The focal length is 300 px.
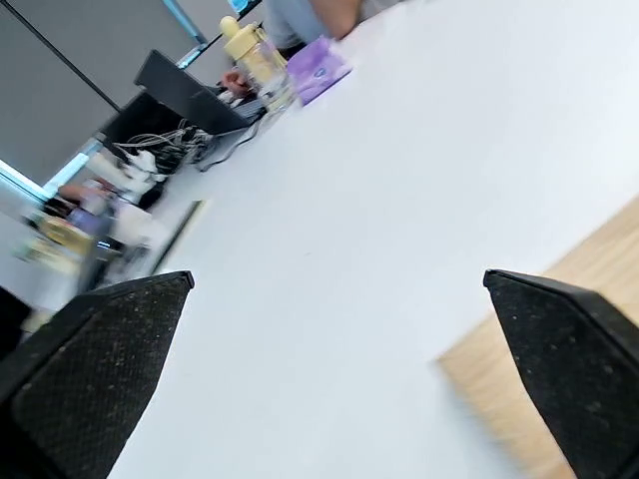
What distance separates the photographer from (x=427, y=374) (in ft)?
0.53

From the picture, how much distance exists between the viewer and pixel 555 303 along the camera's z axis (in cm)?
6.7

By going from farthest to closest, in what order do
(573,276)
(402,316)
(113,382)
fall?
1. (402,316)
2. (573,276)
3. (113,382)

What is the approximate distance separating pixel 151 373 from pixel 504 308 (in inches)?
3.82

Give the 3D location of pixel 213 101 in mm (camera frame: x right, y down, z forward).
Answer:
(-277, -380, 735)

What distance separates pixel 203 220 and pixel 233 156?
8.57 inches

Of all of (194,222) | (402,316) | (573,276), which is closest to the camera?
(573,276)

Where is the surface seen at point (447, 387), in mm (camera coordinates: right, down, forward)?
(60, 64, 150)

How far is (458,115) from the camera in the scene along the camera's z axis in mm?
282

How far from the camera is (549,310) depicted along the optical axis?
68 millimetres

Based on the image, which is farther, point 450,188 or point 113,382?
point 450,188

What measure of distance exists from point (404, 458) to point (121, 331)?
0.453 ft

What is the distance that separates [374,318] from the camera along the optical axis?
202mm

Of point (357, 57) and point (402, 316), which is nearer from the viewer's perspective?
point (402, 316)

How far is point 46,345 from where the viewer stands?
2.09 inches

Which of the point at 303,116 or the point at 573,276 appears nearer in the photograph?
the point at 573,276

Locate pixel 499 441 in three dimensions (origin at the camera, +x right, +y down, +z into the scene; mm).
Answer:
(71, 76, 125)

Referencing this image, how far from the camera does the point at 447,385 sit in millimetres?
151

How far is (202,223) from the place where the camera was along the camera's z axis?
0.54 meters

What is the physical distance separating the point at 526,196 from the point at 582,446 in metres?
0.17

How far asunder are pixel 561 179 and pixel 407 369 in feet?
0.49

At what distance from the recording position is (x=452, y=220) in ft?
0.70

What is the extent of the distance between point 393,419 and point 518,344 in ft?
0.33
